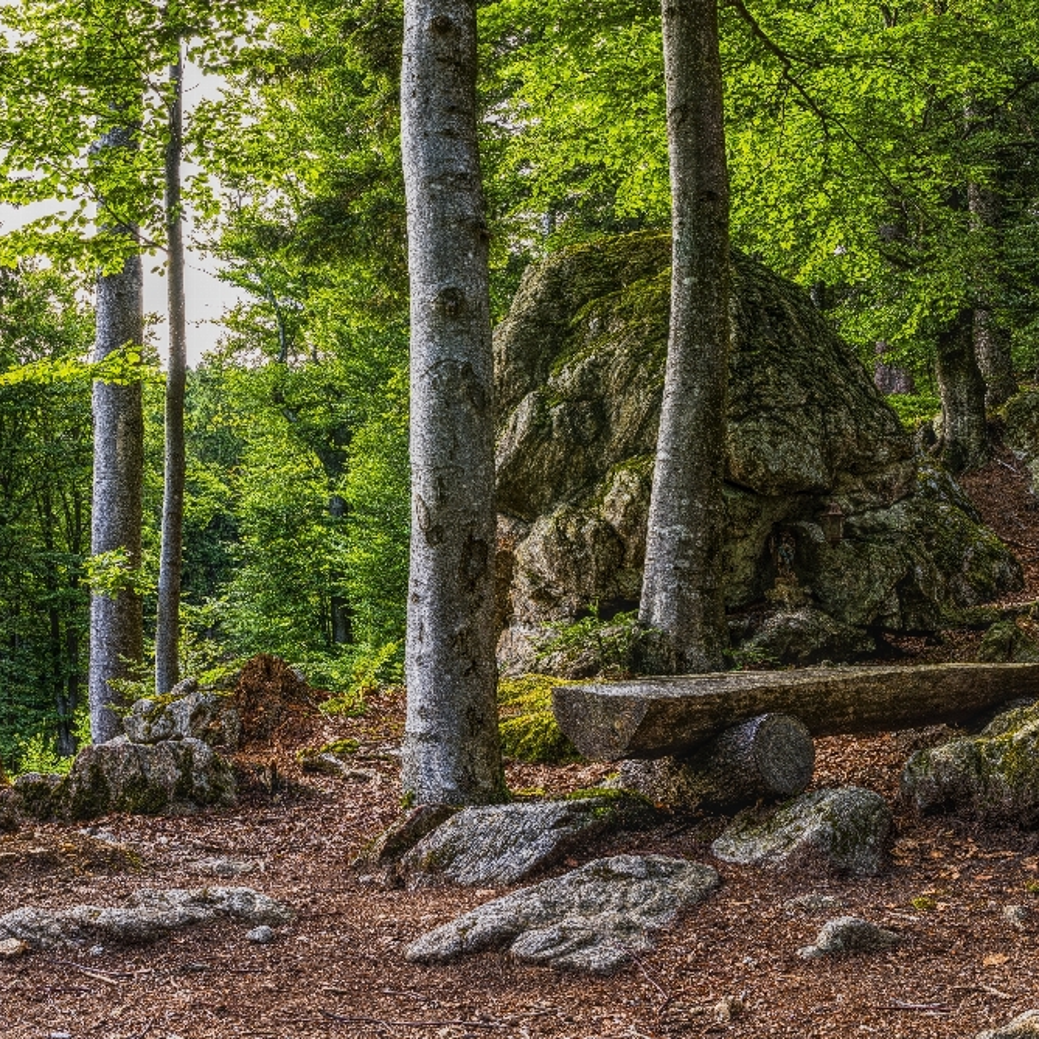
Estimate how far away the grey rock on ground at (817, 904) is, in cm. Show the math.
Edges: (783, 909), (842, 900)
Actual span ≈ 27.5 cm
Apparent span = sqrt((842 - 783)^2 + (909 - 900)^2) = 60 px
Focal length ≈ 910 px
Depth = focal length * actual span / apparent span = 910 * 27.5 / 60 = 417.1 cm
